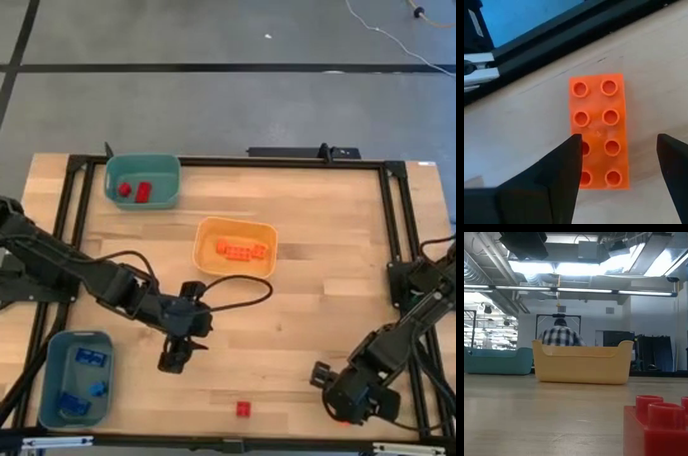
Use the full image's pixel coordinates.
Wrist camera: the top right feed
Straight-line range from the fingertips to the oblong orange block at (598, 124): 0.018 meters.
